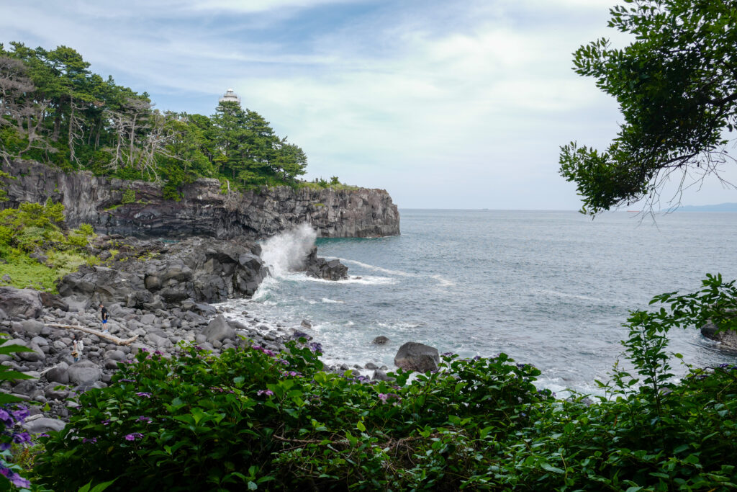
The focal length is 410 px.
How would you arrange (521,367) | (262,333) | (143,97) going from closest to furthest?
(521,367) → (262,333) → (143,97)

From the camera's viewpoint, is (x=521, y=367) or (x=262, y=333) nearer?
(x=521, y=367)

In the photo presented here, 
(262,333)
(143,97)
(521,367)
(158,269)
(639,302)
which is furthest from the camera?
(143,97)

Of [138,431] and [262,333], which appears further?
[262,333]

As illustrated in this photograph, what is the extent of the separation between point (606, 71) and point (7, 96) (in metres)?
71.2

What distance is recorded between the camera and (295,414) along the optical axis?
3.41m

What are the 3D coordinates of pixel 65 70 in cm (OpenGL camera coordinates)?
(-4293, 2491, -5753)

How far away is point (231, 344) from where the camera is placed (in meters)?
17.1

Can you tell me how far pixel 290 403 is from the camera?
3576 mm

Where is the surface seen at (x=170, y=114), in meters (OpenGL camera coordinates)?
(-33.34, 22.23, -68.44)

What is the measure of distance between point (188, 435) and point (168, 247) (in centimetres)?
3636

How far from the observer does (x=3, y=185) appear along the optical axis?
44.6m

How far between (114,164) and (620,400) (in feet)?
228

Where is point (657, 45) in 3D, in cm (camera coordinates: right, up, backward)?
(451, 313, -632)

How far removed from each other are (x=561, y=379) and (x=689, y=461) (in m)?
17.3

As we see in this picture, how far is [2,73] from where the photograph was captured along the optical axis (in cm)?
5109

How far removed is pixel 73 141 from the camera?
6084cm

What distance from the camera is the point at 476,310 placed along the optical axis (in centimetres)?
3009

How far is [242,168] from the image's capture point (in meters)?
75.4

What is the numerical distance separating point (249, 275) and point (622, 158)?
2843 centimetres

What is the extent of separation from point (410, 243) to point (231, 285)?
169ft

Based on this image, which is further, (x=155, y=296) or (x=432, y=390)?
(x=155, y=296)

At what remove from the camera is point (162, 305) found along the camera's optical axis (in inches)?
872
